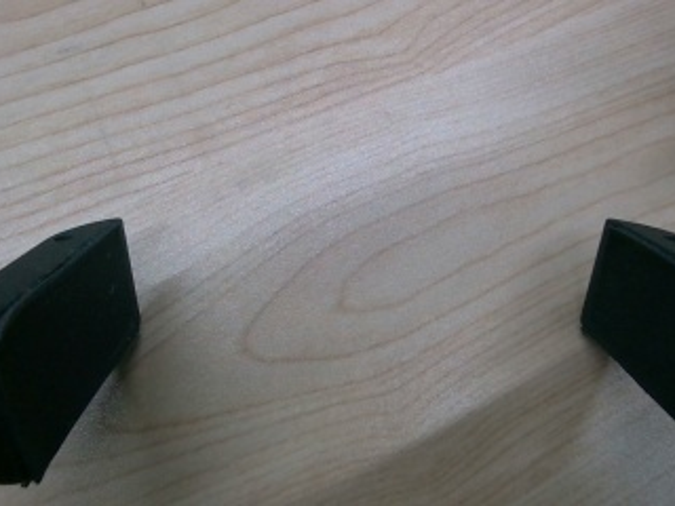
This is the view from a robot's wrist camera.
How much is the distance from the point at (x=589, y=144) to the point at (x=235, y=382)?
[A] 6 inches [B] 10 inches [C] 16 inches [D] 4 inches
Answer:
[D]
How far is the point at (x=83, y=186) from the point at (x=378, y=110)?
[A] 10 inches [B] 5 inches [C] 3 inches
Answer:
[C]
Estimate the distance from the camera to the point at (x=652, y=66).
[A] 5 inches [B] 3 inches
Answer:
[A]
